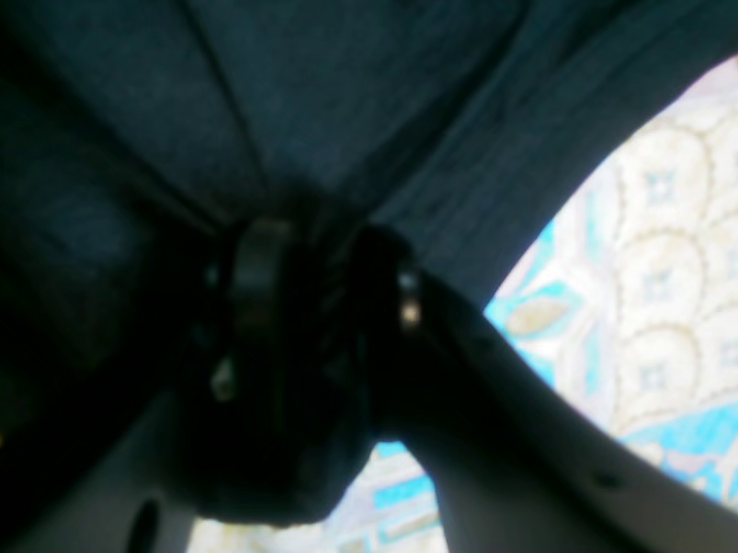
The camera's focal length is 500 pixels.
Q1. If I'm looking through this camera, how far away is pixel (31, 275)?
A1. 9.5 centimeters

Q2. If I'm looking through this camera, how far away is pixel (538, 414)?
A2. 6.7 centimeters

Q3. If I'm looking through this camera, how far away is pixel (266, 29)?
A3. 10.1 centimeters

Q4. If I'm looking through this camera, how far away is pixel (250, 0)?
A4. 9.8 centimeters

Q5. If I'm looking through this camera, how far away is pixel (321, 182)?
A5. 10.9 centimeters

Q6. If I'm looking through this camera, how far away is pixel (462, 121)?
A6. 11.3 centimeters

